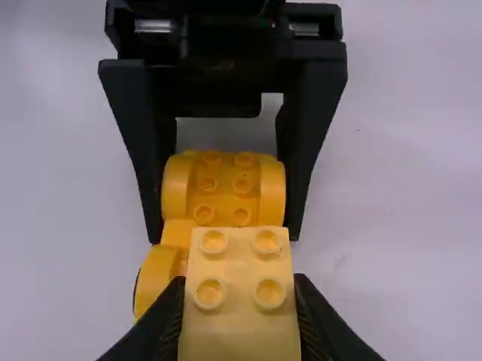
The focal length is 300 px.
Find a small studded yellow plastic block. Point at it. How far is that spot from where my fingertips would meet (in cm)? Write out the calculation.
Where the fingertips would meet: at (244, 292), depth: about 9.5 cm
Small studded yellow plastic block: at (239, 306), depth: about 8.2 cm
Ahead = object depth - fingertip depth = 8.2 - 9.5 = -1.3 cm
Right of the fingertips: about -0.1 cm
Down from the fingertips: about -0.1 cm
Distance = sqrt(ahead^2 + right^2 + down^2) = sqrt((-1.3)^2 + (-0.1)^2 + (-0.1)^2) = 1.3 cm
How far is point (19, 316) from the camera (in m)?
0.126
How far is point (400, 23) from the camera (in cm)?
29.3
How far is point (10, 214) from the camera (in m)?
0.153
